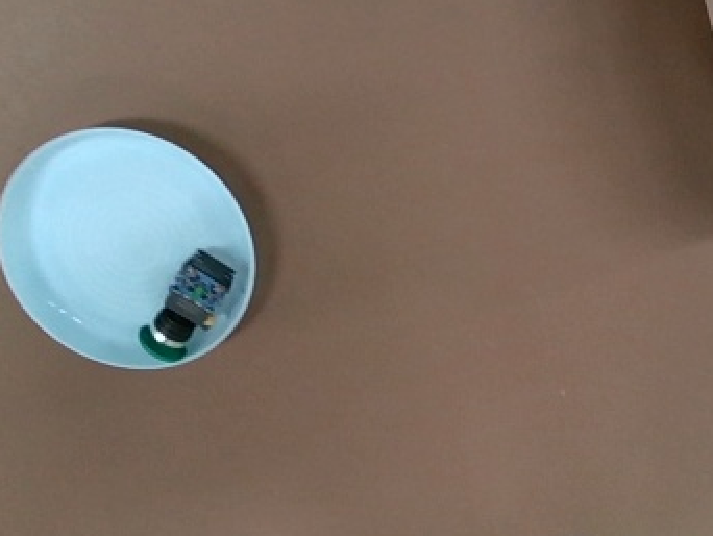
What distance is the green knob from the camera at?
57.0 cm
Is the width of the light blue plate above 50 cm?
no
